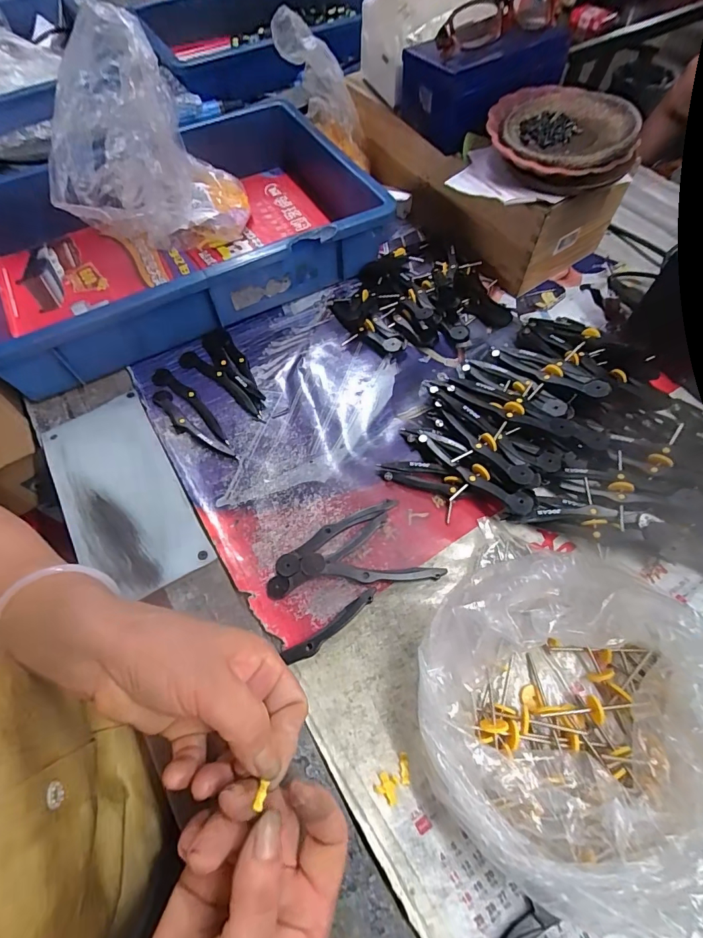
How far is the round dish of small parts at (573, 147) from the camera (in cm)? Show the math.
Edge pixels: (485, 126), (642, 126)
Actual size ≈ 14.8 cm
Apparent size = 642 − 485 = 157 px
Focal length ≈ 430 px
Depth = focal length × actual size ÷ apparent size = 430 × 14.8 ÷ 157 = 40.5 cm
